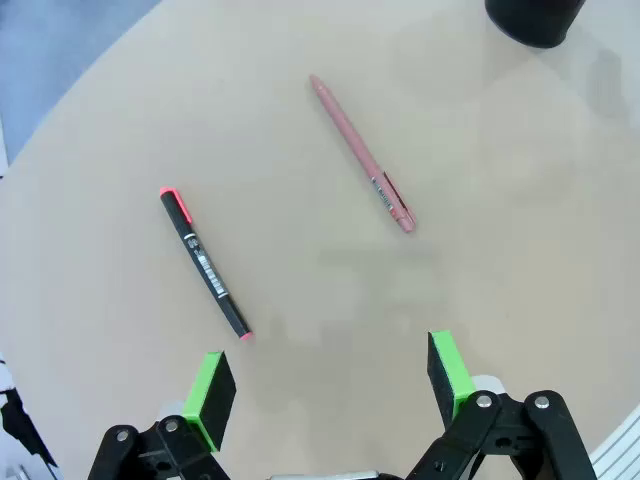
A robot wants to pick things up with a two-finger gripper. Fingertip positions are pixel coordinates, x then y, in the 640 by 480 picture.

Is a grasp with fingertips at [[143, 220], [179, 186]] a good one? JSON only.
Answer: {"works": false, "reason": "off_balance"}

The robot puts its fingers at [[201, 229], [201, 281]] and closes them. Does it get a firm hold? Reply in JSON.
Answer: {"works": false, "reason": "slips"}

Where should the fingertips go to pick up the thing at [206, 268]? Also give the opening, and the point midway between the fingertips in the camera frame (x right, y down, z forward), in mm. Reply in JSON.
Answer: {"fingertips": [[189, 273], [220, 249]], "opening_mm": 32, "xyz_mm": [-89, 12, 267]}

